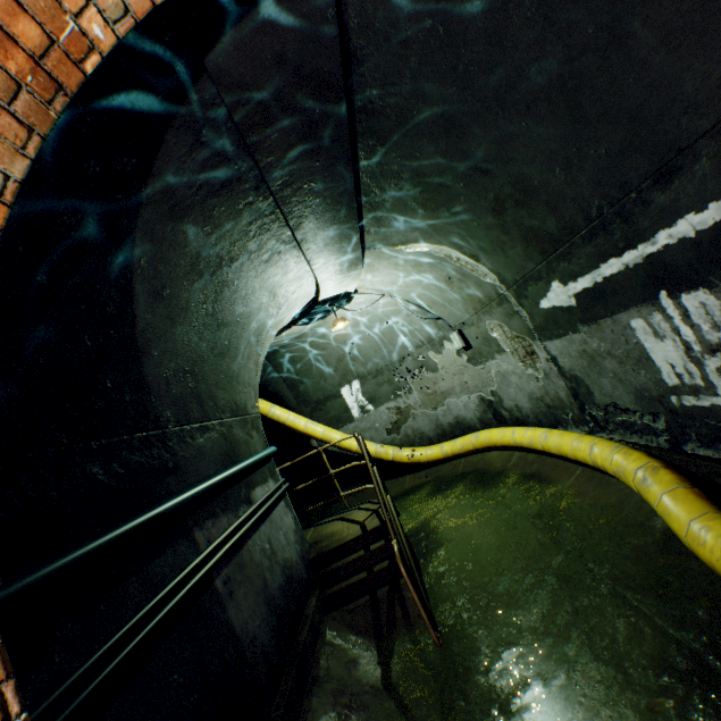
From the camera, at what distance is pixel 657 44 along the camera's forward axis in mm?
2057

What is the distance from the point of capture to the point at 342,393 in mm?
10252

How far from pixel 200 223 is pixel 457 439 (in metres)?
7.50

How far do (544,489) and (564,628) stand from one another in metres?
2.63

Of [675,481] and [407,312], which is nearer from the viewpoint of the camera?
[675,481]

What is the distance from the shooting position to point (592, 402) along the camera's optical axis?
5.08 metres

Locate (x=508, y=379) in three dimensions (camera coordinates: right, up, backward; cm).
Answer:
(293, -38, -721)

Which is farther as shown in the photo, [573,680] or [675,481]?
[675,481]

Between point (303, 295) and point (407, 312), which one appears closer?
point (303, 295)

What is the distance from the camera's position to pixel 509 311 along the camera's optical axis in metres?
5.98

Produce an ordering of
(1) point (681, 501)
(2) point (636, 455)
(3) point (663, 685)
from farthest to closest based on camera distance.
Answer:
(2) point (636, 455) → (1) point (681, 501) → (3) point (663, 685)

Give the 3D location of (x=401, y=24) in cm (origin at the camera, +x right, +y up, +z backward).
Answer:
(26, 216, -233)

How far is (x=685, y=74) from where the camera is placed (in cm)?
209

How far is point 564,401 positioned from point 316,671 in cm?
493

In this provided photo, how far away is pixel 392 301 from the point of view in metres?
8.16

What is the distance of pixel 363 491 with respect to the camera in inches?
392

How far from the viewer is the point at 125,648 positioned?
193 cm

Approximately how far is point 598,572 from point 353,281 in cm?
536

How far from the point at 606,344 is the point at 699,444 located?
4.22ft

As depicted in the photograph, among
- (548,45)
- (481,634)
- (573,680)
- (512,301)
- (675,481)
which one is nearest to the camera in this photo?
(548,45)

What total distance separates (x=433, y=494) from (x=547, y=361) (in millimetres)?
4080

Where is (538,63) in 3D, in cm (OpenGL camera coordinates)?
(121, 202, -246)

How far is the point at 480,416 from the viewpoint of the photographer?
8.44 meters
